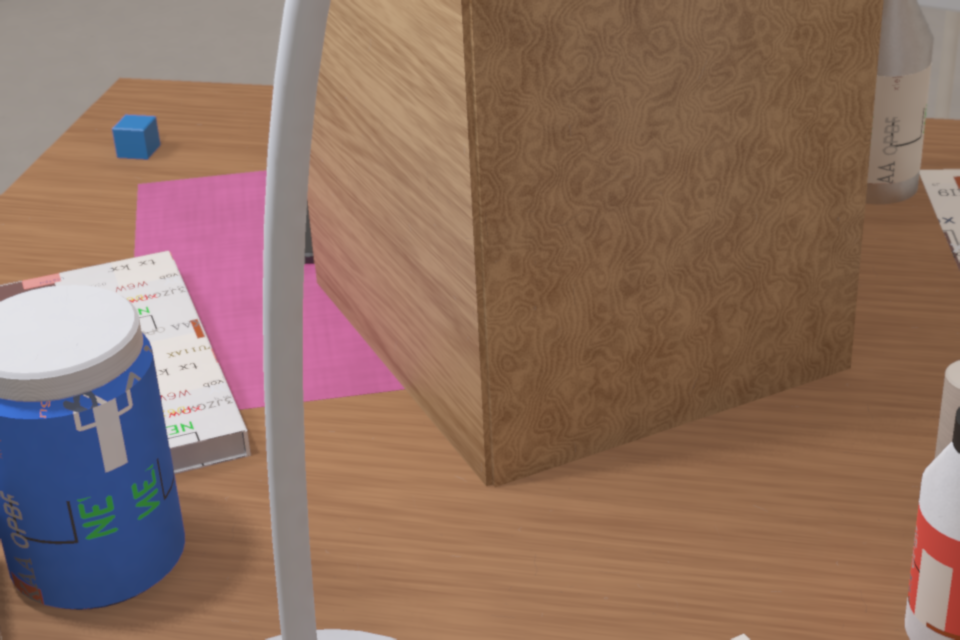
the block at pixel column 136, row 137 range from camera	116 cm.
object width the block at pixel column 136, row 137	3 cm.
